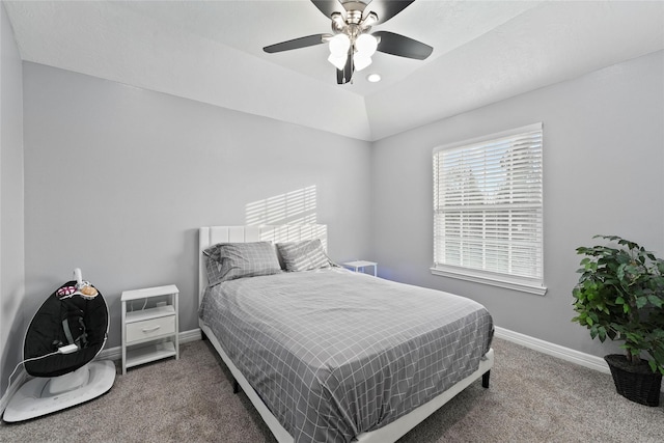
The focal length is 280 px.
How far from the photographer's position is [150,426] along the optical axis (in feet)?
5.59

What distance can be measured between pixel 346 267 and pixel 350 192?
3.85 ft

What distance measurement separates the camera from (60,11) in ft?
6.75

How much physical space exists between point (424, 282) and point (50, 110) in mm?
4319

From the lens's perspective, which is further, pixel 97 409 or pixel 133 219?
pixel 133 219

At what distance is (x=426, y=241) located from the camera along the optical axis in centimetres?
378

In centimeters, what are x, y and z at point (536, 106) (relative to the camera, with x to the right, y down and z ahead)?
(203, -114, 273)

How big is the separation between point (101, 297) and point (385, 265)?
11.3 ft

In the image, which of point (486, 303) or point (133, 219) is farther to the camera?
point (486, 303)

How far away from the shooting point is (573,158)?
8.23 ft

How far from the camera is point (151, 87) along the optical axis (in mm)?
2725

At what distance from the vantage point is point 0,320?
5.84 ft

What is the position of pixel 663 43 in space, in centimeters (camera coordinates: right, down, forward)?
(244, -131, 203)

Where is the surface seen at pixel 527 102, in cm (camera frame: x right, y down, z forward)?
(199, -121, 280)

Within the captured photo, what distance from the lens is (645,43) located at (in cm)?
207

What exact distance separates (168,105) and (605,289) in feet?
13.7

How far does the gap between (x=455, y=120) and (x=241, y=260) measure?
303 cm

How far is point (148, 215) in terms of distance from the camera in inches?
108

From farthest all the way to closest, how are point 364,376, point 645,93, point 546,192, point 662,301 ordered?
point 546,192 > point 645,93 > point 662,301 > point 364,376

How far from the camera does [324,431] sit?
1157 millimetres

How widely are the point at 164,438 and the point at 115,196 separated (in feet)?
6.78

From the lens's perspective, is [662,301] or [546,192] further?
[546,192]

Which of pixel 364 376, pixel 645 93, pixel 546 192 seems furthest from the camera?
pixel 546 192
